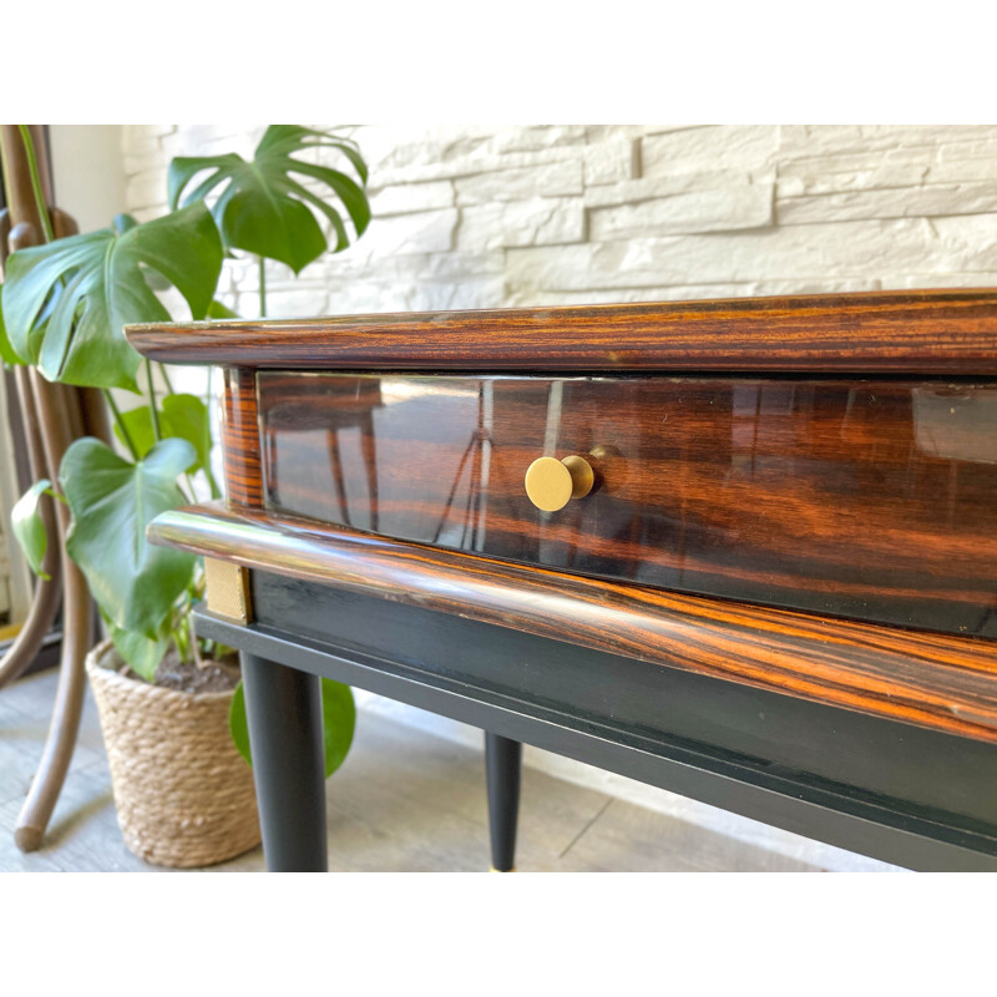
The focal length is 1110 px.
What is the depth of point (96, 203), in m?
1.842
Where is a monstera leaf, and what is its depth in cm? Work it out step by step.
Position in the image: (276, 195)
Opposite edges: (168, 185), (368, 205)
Size in pixels = sqrt((368 - 168)^2 + (205 - 185)^2) = 201 px
Real size ≈ 22.4 cm
Distance from the camera = focal length * real size / size in pixels = 1110 * 22.4 / 201 = 123.7 cm
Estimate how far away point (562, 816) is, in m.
1.438
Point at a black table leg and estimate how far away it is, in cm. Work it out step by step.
Position in the image: (288, 763)
Opposite edges: (276, 663), (300, 870)
Size in pixels = sqrt((300 - 276)^2 + (870 - 663)^2) = 208 px
Real size ≈ 17.0 cm
Distance from the camera = focal length * real size / size in pixels = 1110 * 17.0 / 208 = 90.7 cm
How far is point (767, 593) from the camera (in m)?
0.728
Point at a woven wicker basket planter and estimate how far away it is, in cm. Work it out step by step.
Position in the image: (173, 768)
Opposite edges: (104, 643), (223, 860)
Size in pixels = sqrt((223 - 104)^2 + (860 - 643)^2) = 247 px
Real size ≈ 29.2 cm
Distance from the camera = focal length * real size / size in pixels = 1110 * 29.2 / 247 = 131.2 cm
